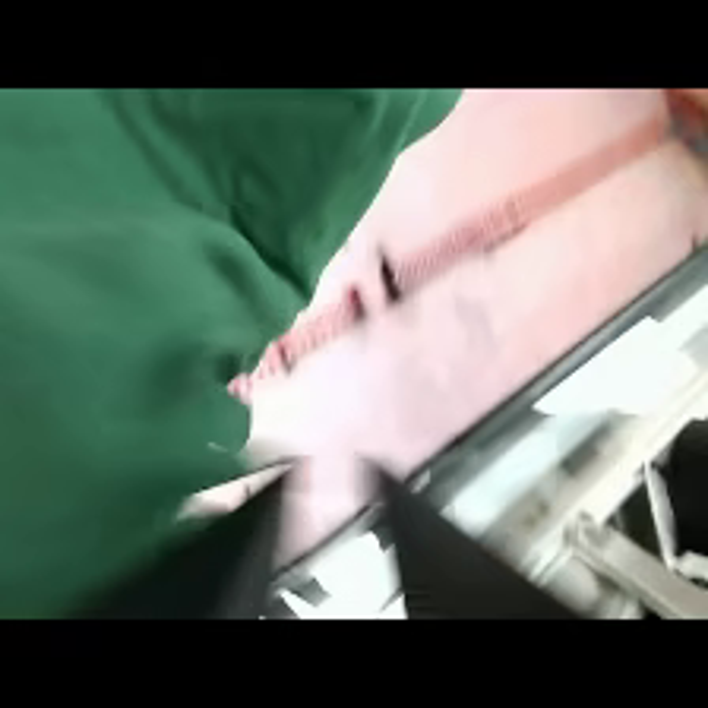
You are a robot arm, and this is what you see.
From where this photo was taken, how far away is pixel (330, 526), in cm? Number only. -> 52.8
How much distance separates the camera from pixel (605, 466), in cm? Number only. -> 68.2
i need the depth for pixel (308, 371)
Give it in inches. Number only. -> 19.6
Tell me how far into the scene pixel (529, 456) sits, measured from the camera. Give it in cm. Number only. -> 62.5
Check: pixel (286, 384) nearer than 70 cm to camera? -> yes
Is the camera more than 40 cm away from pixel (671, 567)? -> yes
